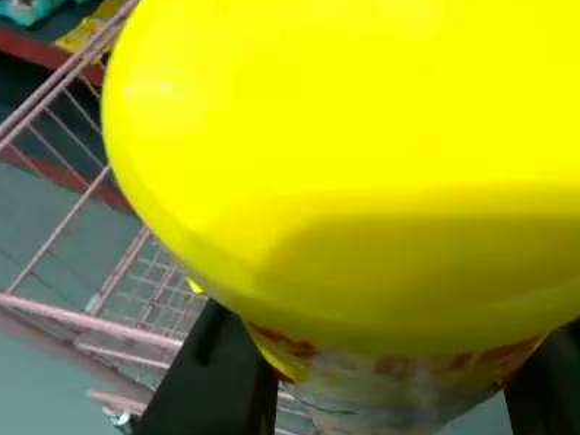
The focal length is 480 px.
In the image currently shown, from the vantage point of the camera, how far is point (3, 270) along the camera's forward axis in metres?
1.328

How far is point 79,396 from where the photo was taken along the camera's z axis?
46.09 inches

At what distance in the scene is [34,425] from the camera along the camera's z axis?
1.150m

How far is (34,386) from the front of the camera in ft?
3.936

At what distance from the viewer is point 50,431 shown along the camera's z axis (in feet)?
3.734

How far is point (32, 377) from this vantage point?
1.209 meters

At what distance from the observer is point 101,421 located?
113.0 cm

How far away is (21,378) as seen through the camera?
1.217 meters

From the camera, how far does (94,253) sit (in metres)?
1.274
